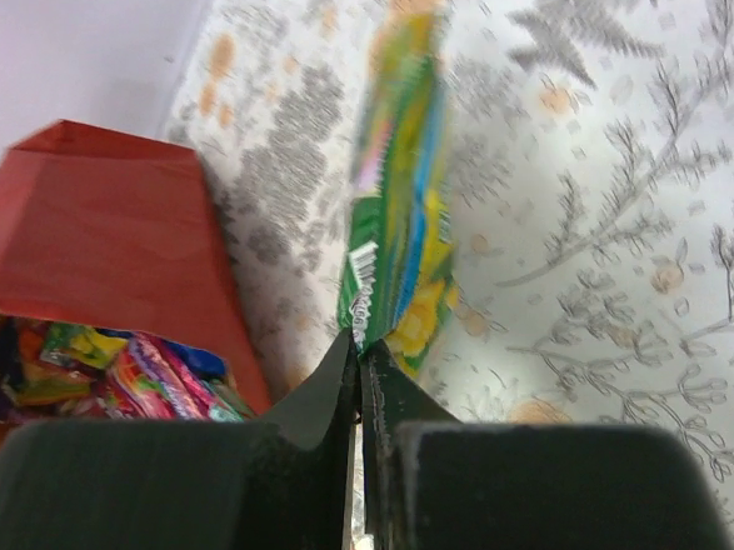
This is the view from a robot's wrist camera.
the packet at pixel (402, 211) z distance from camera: 13.8cm
